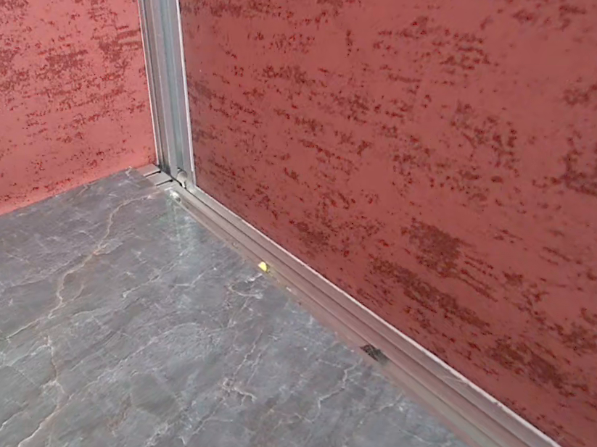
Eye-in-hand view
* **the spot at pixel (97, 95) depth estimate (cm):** 51
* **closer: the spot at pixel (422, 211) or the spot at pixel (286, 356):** spot at pixel (286, 356)
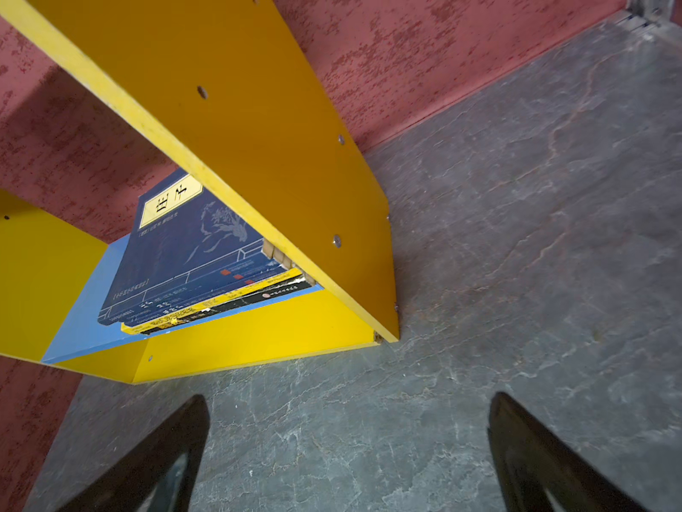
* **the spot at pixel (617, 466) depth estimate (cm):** 20
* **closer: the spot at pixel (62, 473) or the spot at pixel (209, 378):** spot at pixel (209, 378)
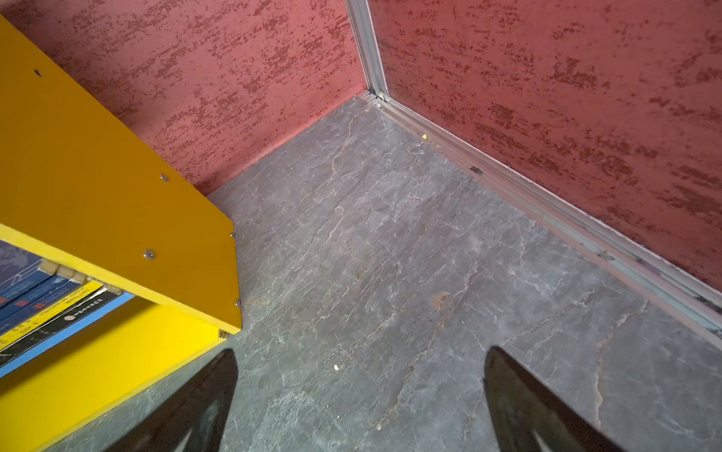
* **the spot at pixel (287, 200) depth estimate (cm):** 45
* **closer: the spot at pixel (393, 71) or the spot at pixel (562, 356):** spot at pixel (562, 356)
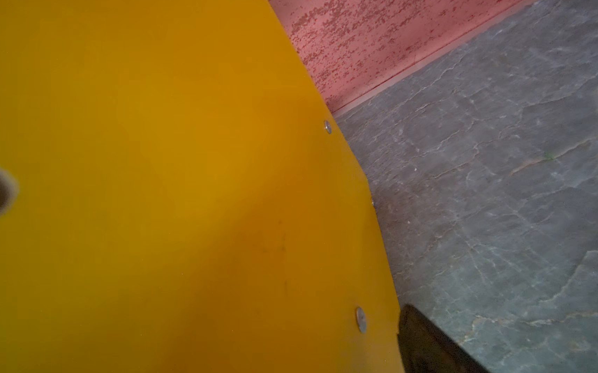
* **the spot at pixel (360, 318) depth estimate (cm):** 12
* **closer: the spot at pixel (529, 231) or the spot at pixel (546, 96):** spot at pixel (529, 231)
